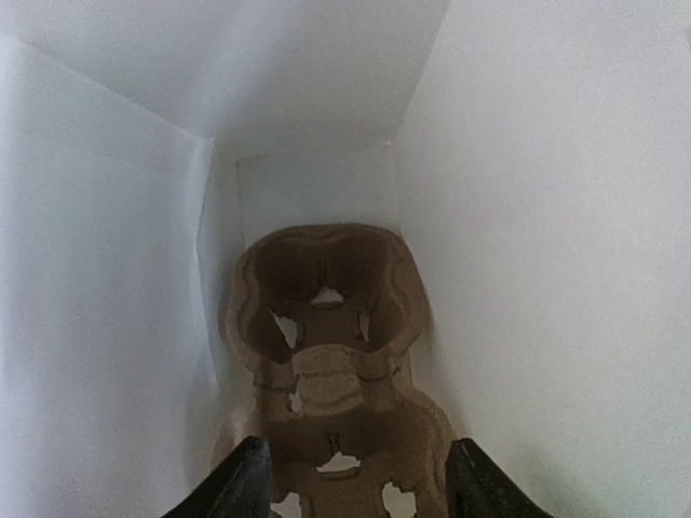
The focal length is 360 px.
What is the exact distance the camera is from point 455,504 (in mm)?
84

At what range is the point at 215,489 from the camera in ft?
0.210
